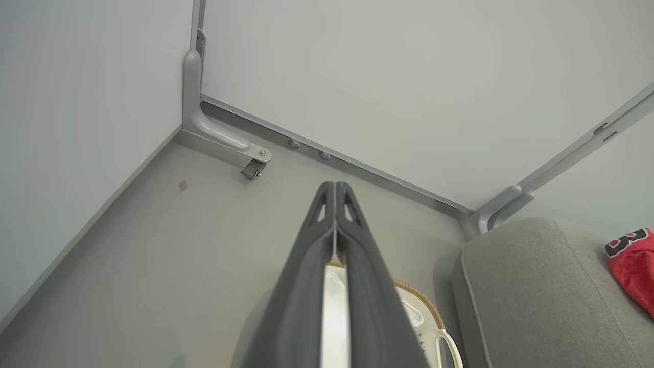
Input: Which of the two, the spot at (430, 92) or the spot at (134, 304), is further from the camera? Answer in a sentence.
Output: From the camera's viewpoint, the farther of the spot at (430, 92) and the spot at (134, 304) is the spot at (430, 92).
Input: What's the distance from my viewpoint to the spot at (532, 239)? Answer in a sentence.
Output: The camera is separated from the spot at (532, 239) by 49.5 cm.
Input: How much distance lies between the spot at (372, 62) and the spot at (134, 304), point to point? Answer in a sentence.
Output: The spot at (134, 304) lies at a distance from the spot at (372, 62) of about 65.2 cm.
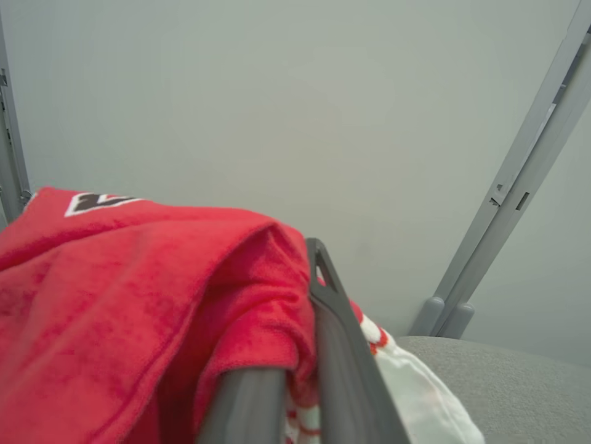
Input: Which of the two, the spot at (531, 92) or the spot at (148, 87), is further from the camera? Answer in a sentence.
Output: From the camera's viewpoint, the farther of the spot at (531, 92) and the spot at (148, 87) is the spot at (148, 87).
Input: What's the distance from my viewpoint to the spot at (273, 153)? Answer in a sentence.
Output: The camera is separated from the spot at (273, 153) by 58.1 cm.
Input: How much distance lies between the spot at (546, 275) and the spot at (148, 87), point to point? Answer in a sentence.
Output: The spot at (148, 87) lies at a distance from the spot at (546, 275) of about 86.7 cm.
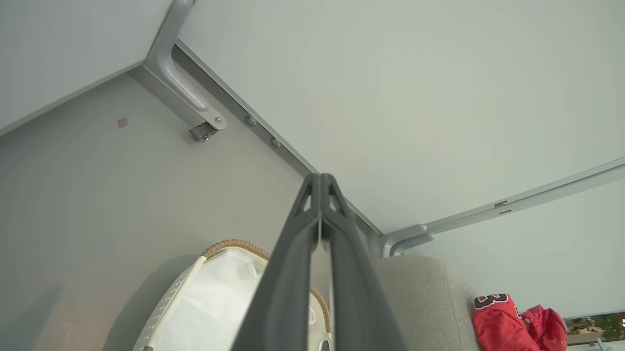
Input: Which of the two, the spot at (418, 112) or the spot at (81, 266), is further from the camera? Answer in a sentence.
Output: From the camera's viewpoint, the farther of the spot at (418, 112) and the spot at (81, 266) is the spot at (418, 112).
Input: What's the distance from my viewpoint to the spot at (239, 268)? Answer in a sentence.
Output: The camera is separated from the spot at (239, 268) by 42.5 cm.
Input: How much distance lies between the spot at (418, 112) and the spot at (570, 145), point to point? Answer in a sentence.
Output: The spot at (570, 145) lies at a distance from the spot at (418, 112) of about 39.7 cm.
